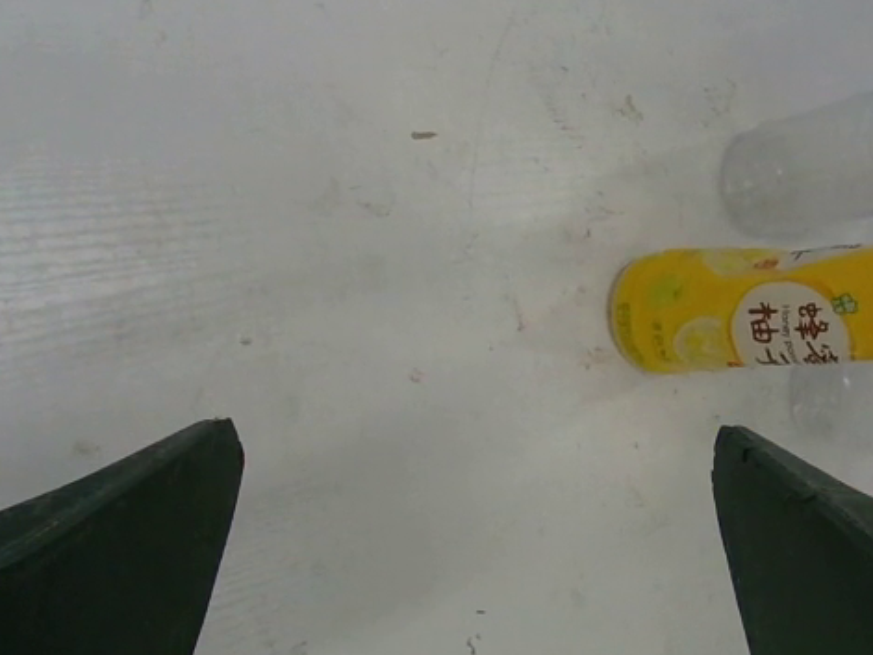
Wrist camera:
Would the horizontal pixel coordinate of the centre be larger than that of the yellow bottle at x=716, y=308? No
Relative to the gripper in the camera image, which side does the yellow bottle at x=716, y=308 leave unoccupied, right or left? Left
